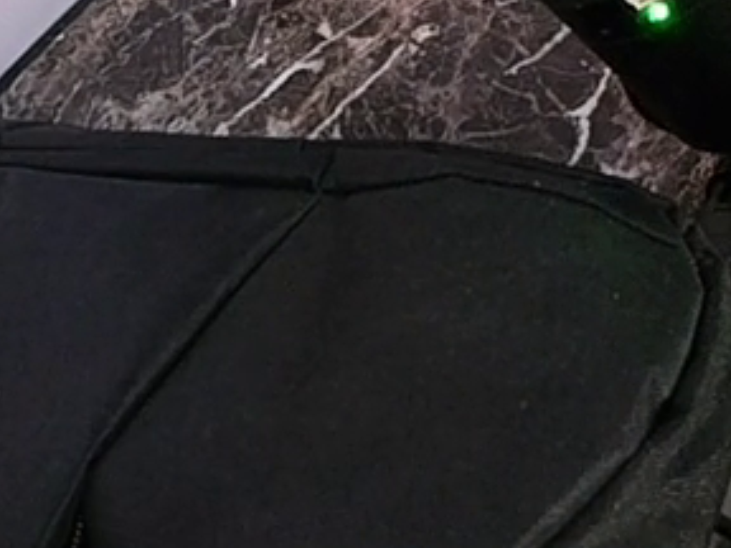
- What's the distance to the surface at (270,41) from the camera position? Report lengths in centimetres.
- 48.4 centimetres.
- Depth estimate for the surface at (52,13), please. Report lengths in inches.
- 21.6 inches.
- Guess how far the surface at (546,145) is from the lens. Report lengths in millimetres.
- 418 millimetres.
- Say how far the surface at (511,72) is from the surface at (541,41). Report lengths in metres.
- 0.029 metres.
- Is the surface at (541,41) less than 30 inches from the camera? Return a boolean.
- True
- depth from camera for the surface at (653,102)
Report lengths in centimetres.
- 17.7 centimetres.
